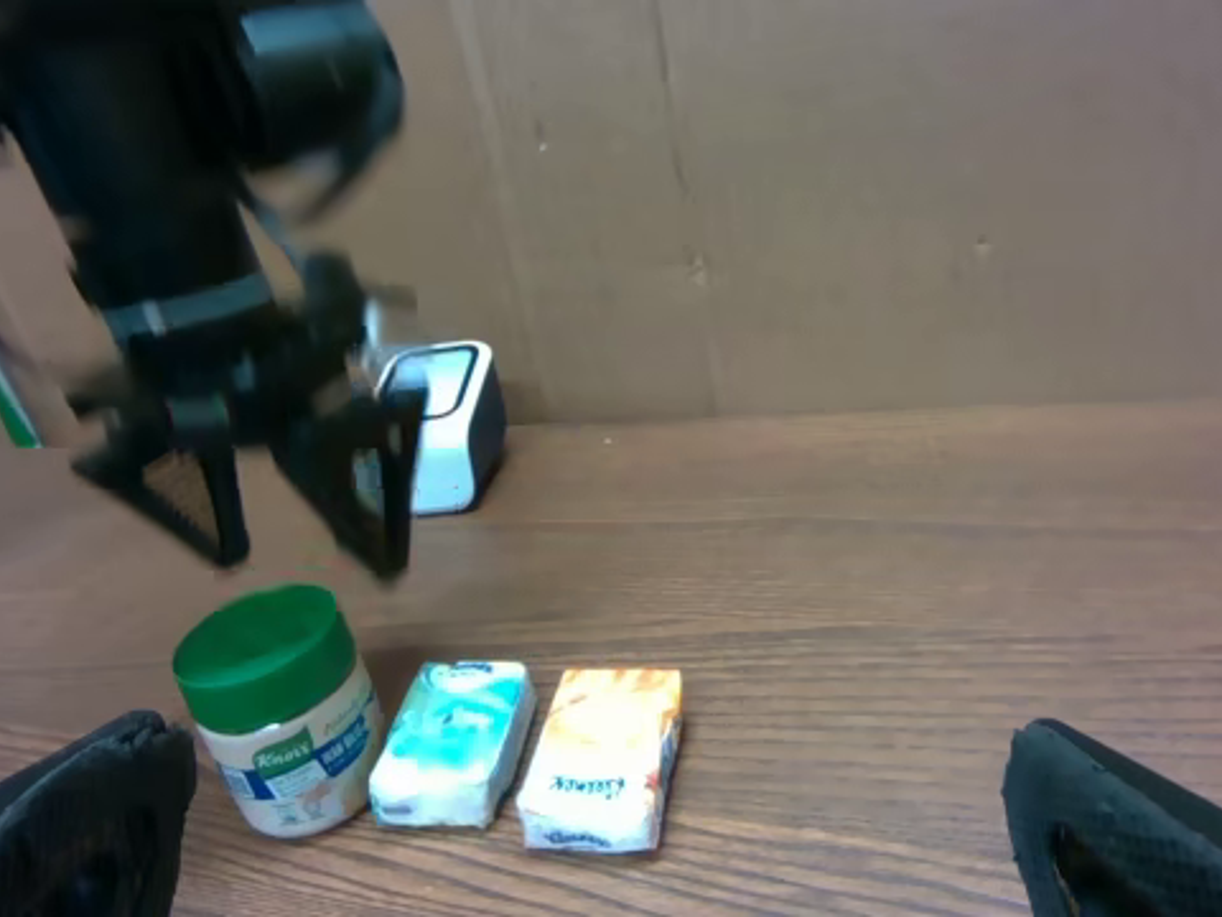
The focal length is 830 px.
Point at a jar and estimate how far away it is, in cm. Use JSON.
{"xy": [273, 678], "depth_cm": 30.6}
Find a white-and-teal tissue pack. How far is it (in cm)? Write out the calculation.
Location: (444, 775)
Edge pixels: (425, 827), (480, 663)
Span in the image = sqrt((480 - 425)**2 + (827 - 663)**2) = 173 px
Actual span ~ 7.3 cm
Depth = focal length * actual span / span in the image = 830 * 7.3 / 173 = 35.0 cm
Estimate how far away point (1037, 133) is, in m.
0.505
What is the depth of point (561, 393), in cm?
69.5
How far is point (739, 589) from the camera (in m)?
0.442
